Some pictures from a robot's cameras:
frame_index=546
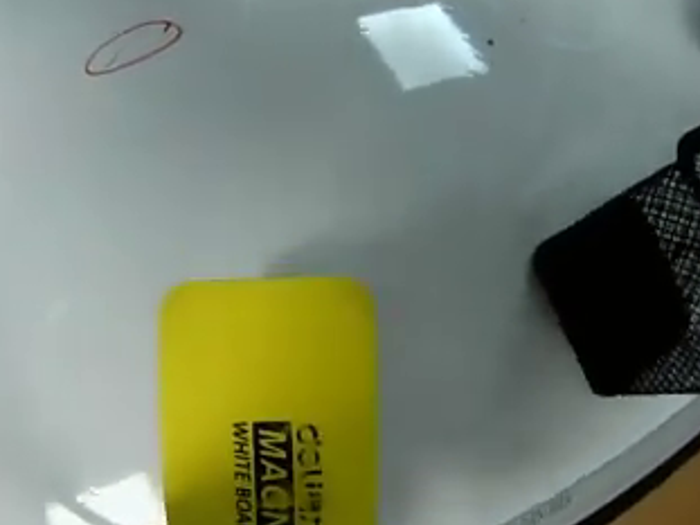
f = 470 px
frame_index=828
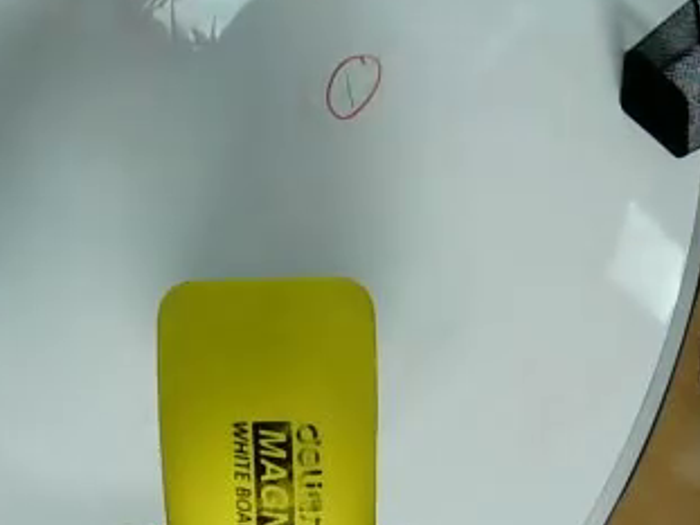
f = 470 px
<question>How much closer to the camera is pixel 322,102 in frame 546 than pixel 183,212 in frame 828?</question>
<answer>0.032 m</answer>
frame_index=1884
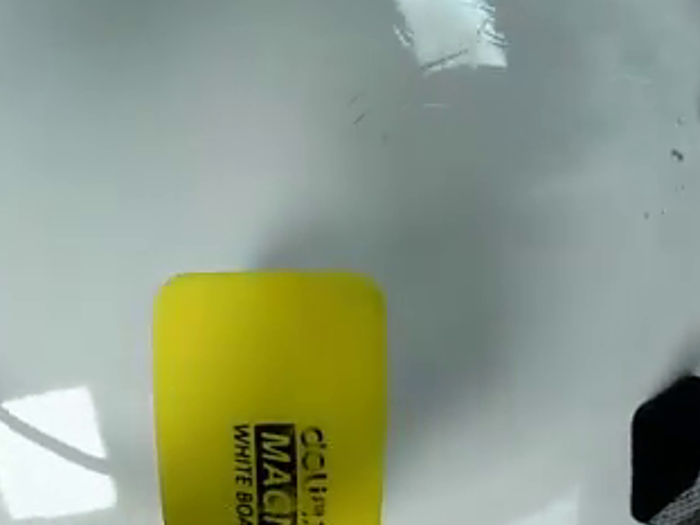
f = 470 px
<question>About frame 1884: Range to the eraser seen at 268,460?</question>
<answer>About 0.083 m</answer>
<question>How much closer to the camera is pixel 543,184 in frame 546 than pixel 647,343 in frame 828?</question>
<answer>0.067 m</answer>
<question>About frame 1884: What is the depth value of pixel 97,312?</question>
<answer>About 0.156 m</answer>
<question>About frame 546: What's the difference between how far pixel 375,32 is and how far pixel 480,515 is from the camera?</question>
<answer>About 0.052 m</answer>
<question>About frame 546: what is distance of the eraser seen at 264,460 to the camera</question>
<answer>About 0.086 m</answer>
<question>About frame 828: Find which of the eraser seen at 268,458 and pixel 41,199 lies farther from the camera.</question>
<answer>Pixel 41,199</answer>
